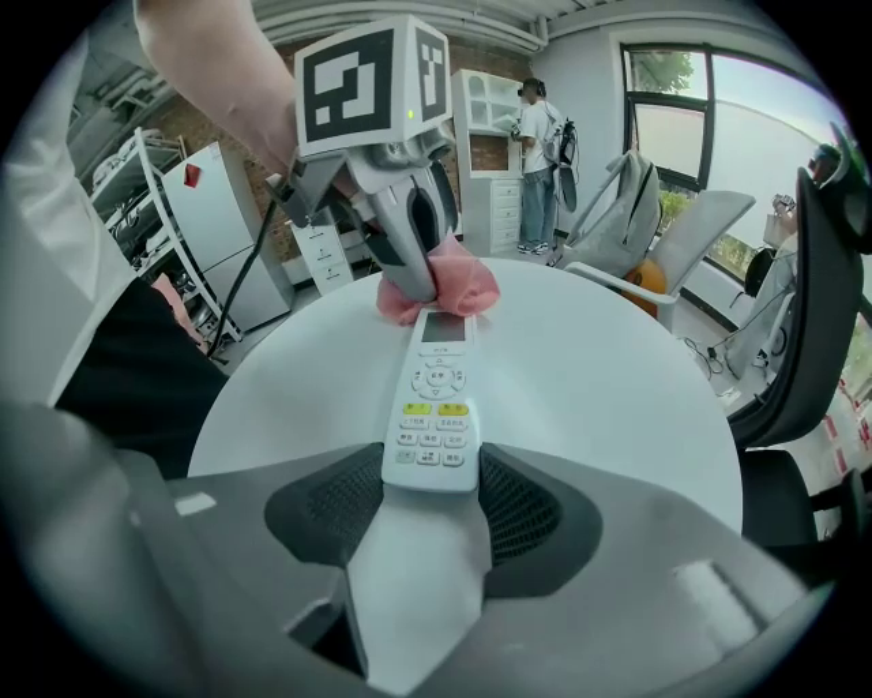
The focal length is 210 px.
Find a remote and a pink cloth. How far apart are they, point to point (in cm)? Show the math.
Remote: at (431, 442), depth ≈ 10.7 cm
Pink cloth: at (468, 289), depth ≈ 16.4 cm
Gap across the image ≈ 10.3 cm
Depth gap = 16.4 - 10.7 = 5.7 cm
Distance = √(gap across the image² + depth gap²) = √(10.3² + 5.7²) = 11.8 cm
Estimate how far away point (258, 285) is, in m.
1.403
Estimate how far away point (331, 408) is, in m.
0.150
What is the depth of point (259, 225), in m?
1.355
